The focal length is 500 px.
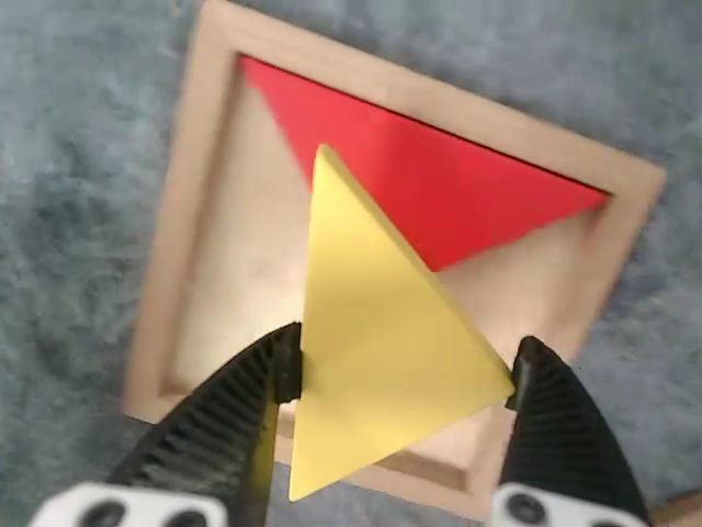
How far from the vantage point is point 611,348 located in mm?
155

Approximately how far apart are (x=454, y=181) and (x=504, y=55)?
0.035 meters

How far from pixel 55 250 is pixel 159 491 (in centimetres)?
10.7

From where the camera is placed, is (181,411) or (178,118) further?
(178,118)

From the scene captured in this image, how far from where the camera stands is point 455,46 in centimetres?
13.0

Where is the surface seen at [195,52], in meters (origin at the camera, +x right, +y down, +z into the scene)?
(-0.039, -0.053, 0.129)

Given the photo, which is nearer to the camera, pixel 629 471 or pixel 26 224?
pixel 629 471

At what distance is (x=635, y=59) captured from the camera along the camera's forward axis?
0.129 meters

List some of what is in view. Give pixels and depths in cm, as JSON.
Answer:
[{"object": "large yellow triangle", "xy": [373, 351], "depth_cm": 11.0}, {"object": "red triangle", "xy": [439, 187], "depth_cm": 13.1}]

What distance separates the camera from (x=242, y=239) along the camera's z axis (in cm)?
14.7

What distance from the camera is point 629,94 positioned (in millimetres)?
132

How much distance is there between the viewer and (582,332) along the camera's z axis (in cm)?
14.5

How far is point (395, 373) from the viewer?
11.1 centimetres

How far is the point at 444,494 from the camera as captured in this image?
0.535 ft

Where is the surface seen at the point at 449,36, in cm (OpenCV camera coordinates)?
(2.7, -5.7, 12.9)

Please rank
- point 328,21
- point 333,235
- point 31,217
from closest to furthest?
point 333,235 → point 328,21 → point 31,217

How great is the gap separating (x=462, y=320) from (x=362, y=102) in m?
0.060

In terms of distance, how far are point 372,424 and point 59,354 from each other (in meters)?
0.113
